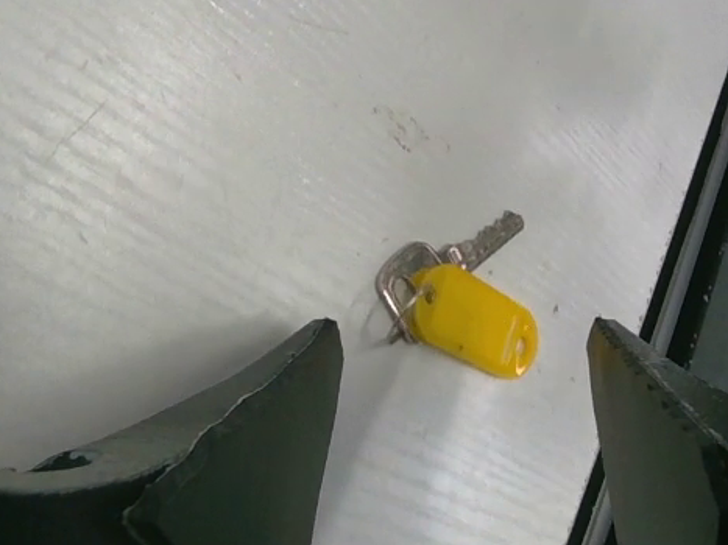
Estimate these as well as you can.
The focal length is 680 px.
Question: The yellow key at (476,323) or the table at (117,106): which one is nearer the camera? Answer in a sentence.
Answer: The table is nearer.

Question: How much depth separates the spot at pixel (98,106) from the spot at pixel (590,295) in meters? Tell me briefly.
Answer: Just about 0.073 meters.

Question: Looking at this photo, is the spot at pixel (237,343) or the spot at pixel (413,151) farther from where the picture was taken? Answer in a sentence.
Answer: That would be the spot at pixel (413,151).

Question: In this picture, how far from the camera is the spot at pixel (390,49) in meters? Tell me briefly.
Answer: Maybe 0.179 meters.

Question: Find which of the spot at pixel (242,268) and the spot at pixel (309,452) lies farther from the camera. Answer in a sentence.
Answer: The spot at pixel (242,268) is the more distant one.

